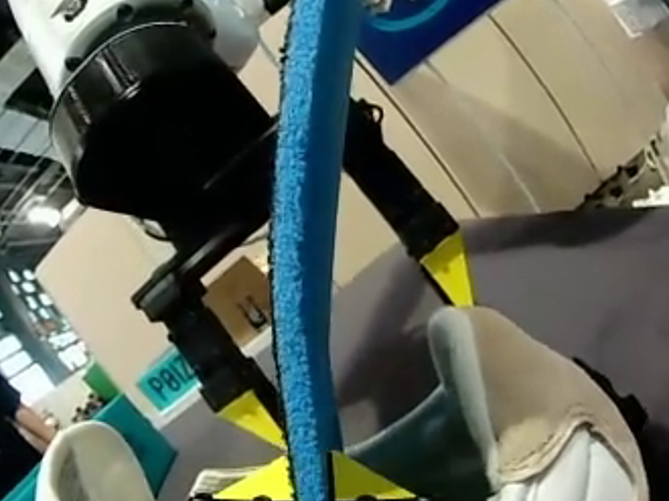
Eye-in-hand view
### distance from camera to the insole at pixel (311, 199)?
6.5 centimetres

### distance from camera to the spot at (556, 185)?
216.0 centimetres

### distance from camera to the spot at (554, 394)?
8.1 centimetres

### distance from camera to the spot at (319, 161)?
6.5 centimetres

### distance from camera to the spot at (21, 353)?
566.1 centimetres

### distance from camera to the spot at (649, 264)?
24.3 centimetres

